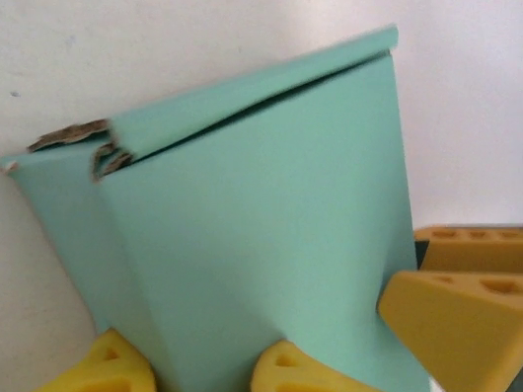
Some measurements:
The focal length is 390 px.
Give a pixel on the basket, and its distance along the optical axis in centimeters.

No basket visible.

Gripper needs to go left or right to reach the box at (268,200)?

right

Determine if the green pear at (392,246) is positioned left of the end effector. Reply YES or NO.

Green pear not found.

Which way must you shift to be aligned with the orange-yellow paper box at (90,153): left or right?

Not visible.

